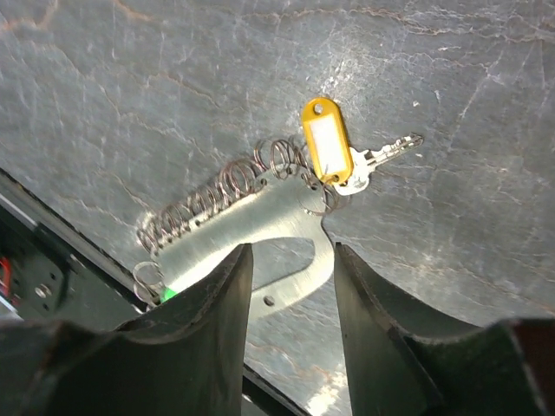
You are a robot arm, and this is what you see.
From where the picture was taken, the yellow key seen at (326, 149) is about 21 cm away.
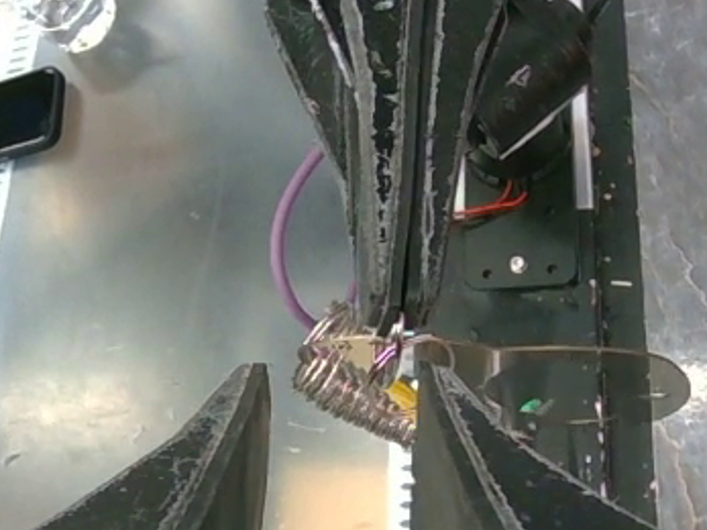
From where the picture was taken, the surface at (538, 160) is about 55 cm away.
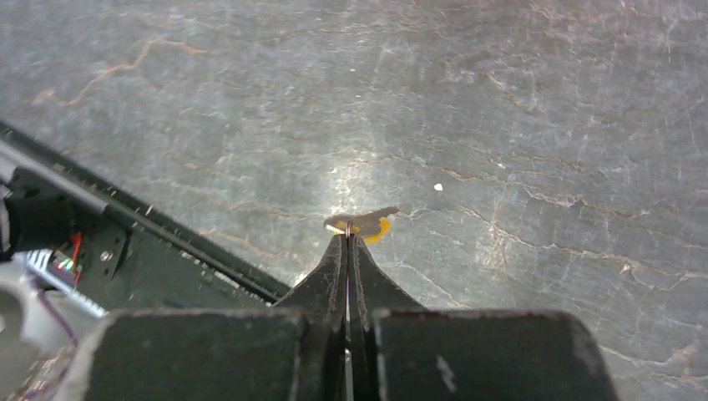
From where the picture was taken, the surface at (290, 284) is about 36 cm away.
